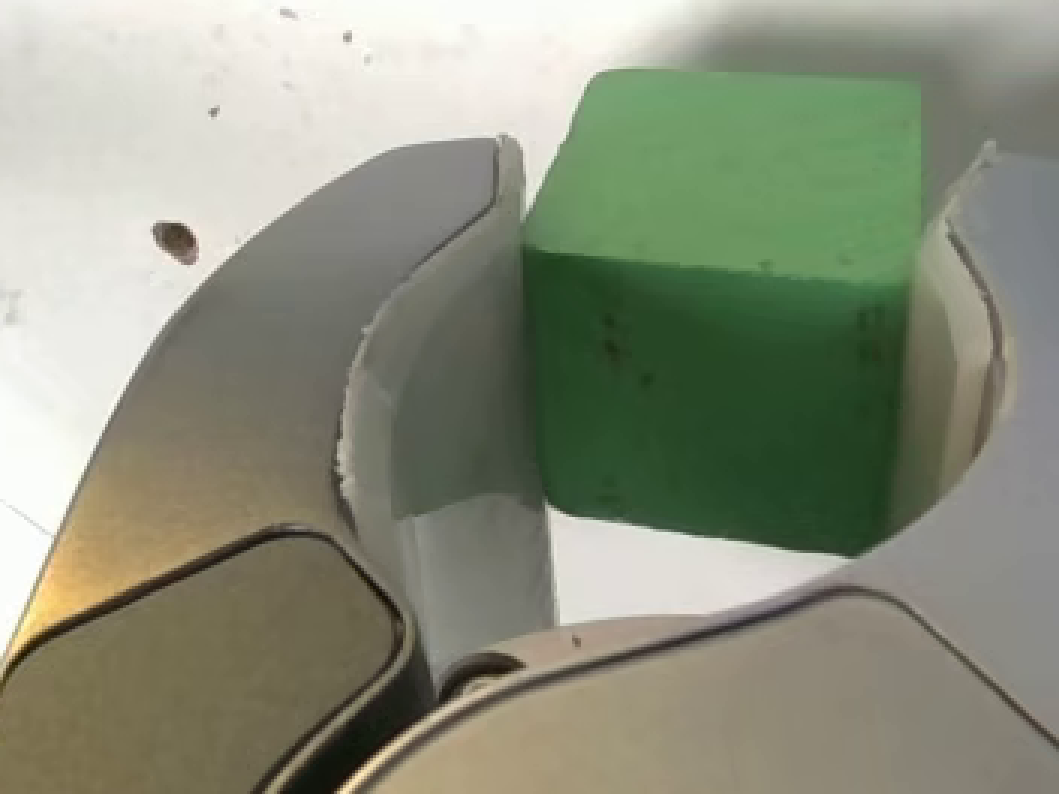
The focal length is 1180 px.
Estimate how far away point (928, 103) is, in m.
0.18
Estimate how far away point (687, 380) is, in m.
0.11
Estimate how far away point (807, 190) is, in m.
0.12
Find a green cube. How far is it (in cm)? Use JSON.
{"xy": [732, 299], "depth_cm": 10.9}
